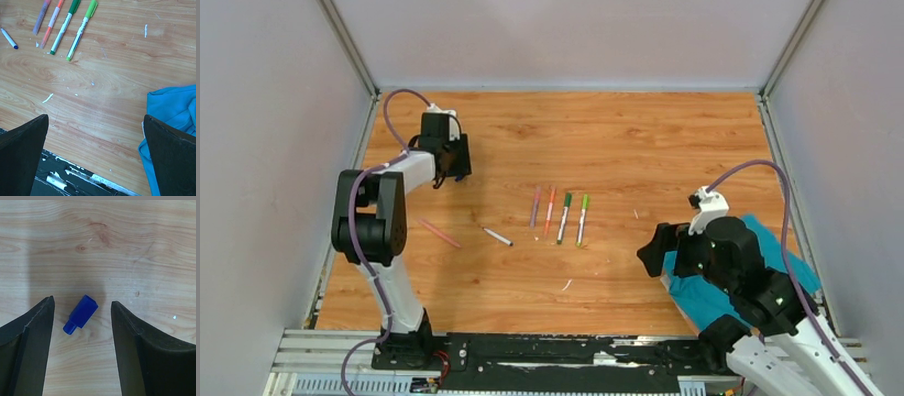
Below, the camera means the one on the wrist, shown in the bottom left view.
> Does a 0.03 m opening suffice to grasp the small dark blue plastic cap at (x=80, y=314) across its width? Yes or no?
yes
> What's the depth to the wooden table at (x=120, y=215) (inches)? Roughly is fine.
6 in
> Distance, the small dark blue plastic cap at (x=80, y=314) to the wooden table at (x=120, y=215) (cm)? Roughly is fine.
8 cm
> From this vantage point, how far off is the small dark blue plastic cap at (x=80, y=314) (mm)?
155 mm
